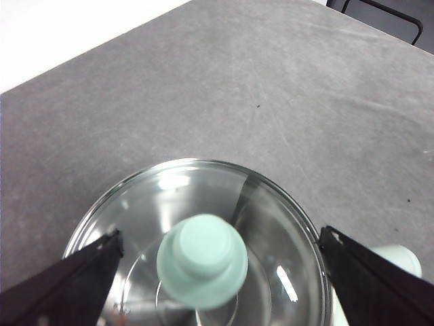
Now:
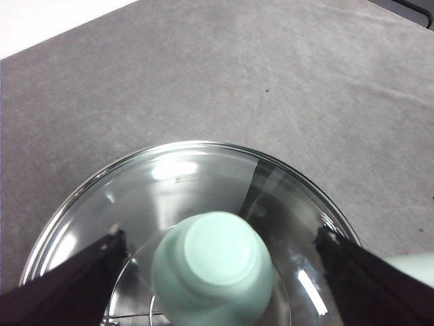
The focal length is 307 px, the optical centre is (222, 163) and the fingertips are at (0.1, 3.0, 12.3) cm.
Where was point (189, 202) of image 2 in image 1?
[187, 208]
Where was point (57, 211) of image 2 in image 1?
[86, 217]
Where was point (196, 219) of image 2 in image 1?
[189, 220]
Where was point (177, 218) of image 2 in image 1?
[177, 221]
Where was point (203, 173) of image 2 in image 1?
[199, 185]
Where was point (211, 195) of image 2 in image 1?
[206, 202]
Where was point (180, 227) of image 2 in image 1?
[177, 227]
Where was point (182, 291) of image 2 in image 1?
[178, 272]
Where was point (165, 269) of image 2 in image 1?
[166, 257]
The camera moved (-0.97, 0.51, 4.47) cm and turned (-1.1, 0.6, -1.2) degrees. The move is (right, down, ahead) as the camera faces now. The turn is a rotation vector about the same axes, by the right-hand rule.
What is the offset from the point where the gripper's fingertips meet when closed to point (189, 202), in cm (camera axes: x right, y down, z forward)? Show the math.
Same point in image 1: (187, 208)
Lens distortion: small
Corrected for the turn = (187, 208) rotated by (1.1, -0.6, 1.2) degrees = (183, 201)
Parallax in x = 183 − 189 = -6 px, too small to triangulate
Depth by eye ≈ 18.1 cm
Right of the camera = (x − centre x) × depth / focal length = (189 − 222) × 18.1 / 307 = -1.9 cm
Down from the camera = (y − centre y) × depth / focal length = (202 − 163) × 18.1 / 307 = 2.3 cm
From the fingertips = (right, down, depth) − fingertips = (-1.9, 2.3, 18.1) − (0.1, 3.0, 12.3) = (-2.0, -0.7, 5.8) cm
Between the fingers? no
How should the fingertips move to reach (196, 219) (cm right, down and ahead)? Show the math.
Same point in image 1: (189, 220)
Lens distortion: small
Corrected for the turn = (189, 220) rotated by (1.1, -0.6, 1.2) degrees = (185, 213)
Parallax in x = 185 − 196 = -11 px
Pixels from centre = 185 − 222 = -37 px
Depth = (focal length × move right − pixels from centre × move ahead) / parallax = (307 × (-0.97) − (-37) × 4.47) / (-11) = (-297.79 − (-165.39)) / (-11) = -132.4 / (-11) = 12.0 cm
Right of the camera = (x − centre x) × depth / focal length = (196 − 222) × 12.0 / 307 = -1.0 cm
Down from the camera = (y − centre y) × depth / focal length = (219 − 163) × 12.0 / 307 = 2.2 cm
From the fingertips = (right, down, depth) − fingertips = (-1.0, 2.2, 12.0) − (0.1, 3.0, 12.3) = (-1.1, -0.8, -0.3) cm
Between the fingers? yes
